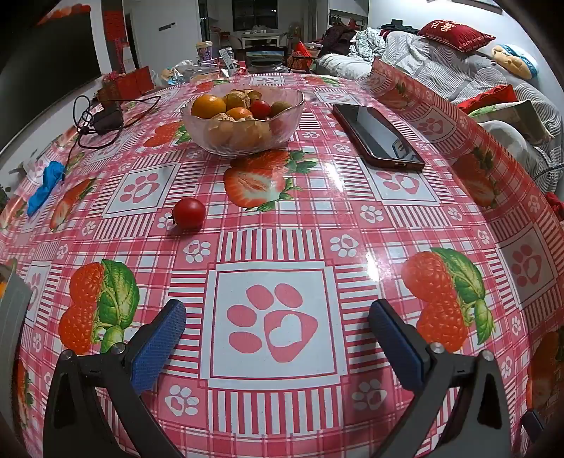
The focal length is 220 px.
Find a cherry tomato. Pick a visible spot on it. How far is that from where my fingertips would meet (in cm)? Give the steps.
Where the fingertips would meet: at (276, 296), depth: about 13.1 cm
Cherry tomato: at (189, 213), depth: about 13.2 cm
Forward = object depth - fingertip depth = 13.2 - 13.1 = 0.1 cm
Right of the fingertips: about -5.7 cm
Down from the fingertips: about -5.3 cm
Total distance = sqrt(forward^2 + right^2 + down^2) = sqrt(0.1^2 + (-5.7)^2 + (-5.3)^2) = 7.8 cm
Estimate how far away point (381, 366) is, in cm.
9.0
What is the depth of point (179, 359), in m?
0.09
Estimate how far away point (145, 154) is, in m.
0.21
